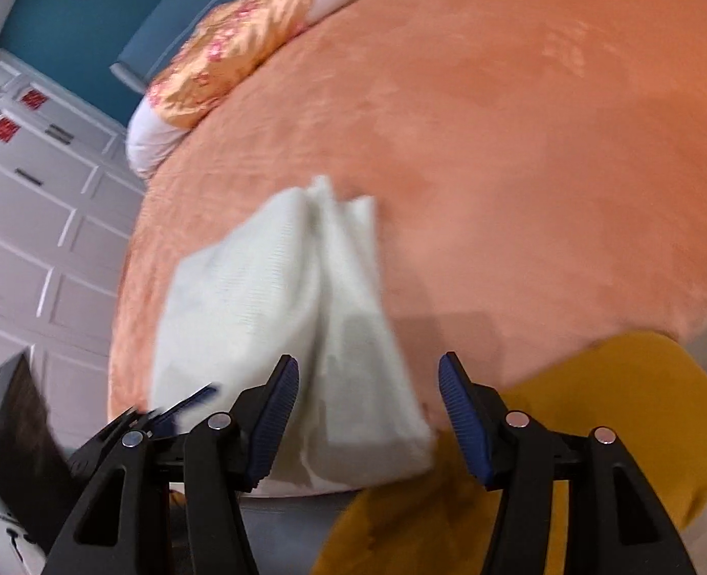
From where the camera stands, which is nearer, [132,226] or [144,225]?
[144,225]

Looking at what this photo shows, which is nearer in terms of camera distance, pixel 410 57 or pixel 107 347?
pixel 410 57

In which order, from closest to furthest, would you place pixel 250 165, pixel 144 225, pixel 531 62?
pixel 531 62, pixel 250 165, pixel 144 225

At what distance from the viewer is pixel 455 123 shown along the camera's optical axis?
24.6 cm

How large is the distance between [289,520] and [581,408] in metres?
0.27

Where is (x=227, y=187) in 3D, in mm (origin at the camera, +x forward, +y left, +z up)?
(493, 218, 171)

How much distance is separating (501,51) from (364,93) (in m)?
0.18

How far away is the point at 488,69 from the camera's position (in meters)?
0.24

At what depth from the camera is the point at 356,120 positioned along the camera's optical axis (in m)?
0.34

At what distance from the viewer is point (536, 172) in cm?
18.7

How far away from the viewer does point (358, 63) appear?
40.0 centimetres

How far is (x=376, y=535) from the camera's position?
0.17m

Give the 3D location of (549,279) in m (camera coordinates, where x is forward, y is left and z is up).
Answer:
(0.163, -0.118, 0.004)

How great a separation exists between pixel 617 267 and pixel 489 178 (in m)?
0.11

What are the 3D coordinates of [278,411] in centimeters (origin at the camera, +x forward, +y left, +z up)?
(9.4, 2.4, -4.0)

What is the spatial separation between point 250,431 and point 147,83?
2.21 meters

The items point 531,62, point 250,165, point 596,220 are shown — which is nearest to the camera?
point 596,220

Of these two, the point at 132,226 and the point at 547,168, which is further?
the point at 132,226

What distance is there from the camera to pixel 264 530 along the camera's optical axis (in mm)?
252

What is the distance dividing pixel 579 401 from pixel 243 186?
1.591ft

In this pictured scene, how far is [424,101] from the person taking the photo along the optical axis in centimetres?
28.1

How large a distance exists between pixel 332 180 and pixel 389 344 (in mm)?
205

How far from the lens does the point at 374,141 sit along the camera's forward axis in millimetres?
302
